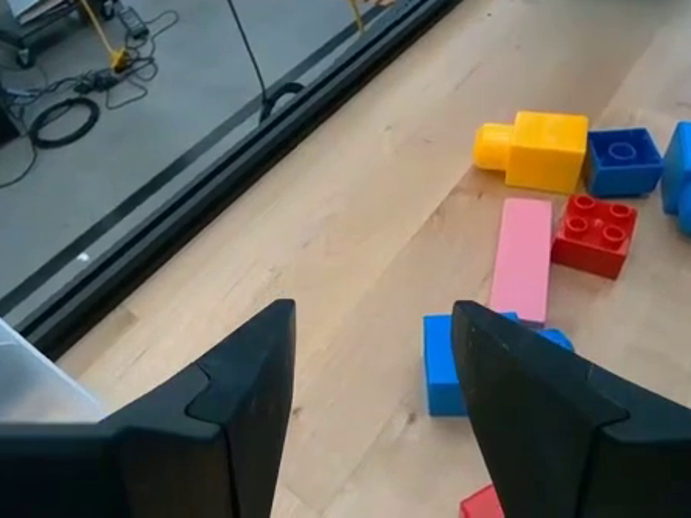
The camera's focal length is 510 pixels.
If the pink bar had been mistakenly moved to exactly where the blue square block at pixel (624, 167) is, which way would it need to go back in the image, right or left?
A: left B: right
A
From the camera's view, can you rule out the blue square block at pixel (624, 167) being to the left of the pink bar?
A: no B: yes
B
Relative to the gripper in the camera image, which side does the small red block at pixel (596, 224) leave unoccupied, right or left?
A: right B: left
B
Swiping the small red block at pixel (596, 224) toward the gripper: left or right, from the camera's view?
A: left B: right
A
